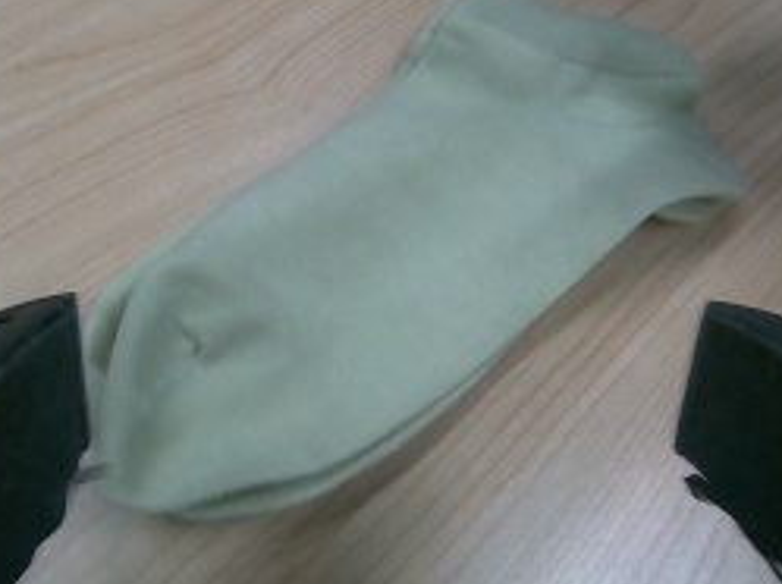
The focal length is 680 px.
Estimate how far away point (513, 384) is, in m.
0.166
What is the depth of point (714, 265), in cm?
18.8
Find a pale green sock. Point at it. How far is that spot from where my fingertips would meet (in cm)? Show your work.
Where the fingertips would meet: at (378, 353), depth ≈ 11.4 cm
Pale green sock: at (312, 318), depth ≈ 16.0 cm
Ahead = object depth − fingertip depth = 16.0 − 11.4 = 4.6 cm
Right of the fingertips ≈ -1.2 cm
Down from the fingertips ≈ -0.5 cm
Total distance = √(ahead² + right² + down²) = √(4.6² + (-1.2)² + (-0.5)²) = 4.8 cm
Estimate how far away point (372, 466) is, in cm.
15.3
